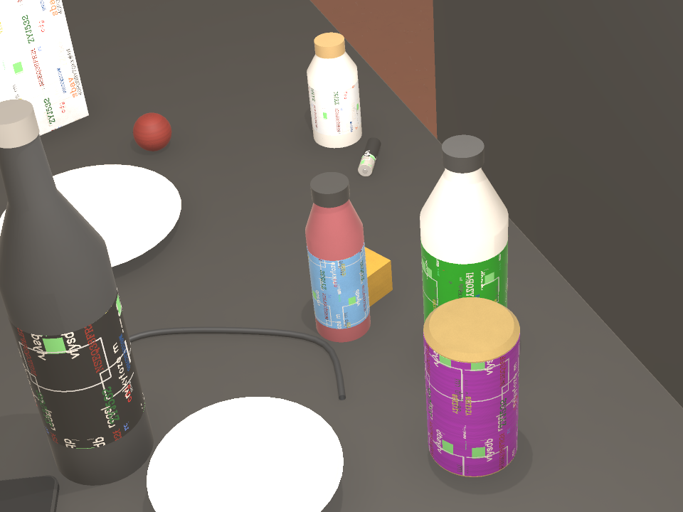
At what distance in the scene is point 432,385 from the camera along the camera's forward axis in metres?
0.834

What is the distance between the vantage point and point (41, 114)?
1.283 metres

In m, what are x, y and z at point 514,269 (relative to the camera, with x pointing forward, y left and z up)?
(1.057, -0.152, -0.012)

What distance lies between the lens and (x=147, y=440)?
90.8cm

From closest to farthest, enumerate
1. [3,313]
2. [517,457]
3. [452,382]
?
[452,382], [517,457], [3,313]

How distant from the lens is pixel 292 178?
1.196m

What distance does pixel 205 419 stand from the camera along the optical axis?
2.969ft

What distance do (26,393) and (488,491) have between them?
1.260 feet

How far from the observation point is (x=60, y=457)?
889 mm

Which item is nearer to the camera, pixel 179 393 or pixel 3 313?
pixel 179 393

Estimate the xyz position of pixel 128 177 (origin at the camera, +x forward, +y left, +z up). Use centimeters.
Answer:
(119.2, 21.1, 7.8)

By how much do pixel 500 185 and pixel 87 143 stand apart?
73.7 centimetres

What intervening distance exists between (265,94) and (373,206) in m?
0.251

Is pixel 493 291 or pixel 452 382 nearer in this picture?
pixel 452 382

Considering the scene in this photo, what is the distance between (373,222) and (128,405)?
346 millimetres

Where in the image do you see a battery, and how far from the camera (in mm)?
[369, 156], 1190 mm

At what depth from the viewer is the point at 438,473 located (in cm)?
87.9

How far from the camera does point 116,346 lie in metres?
0.837
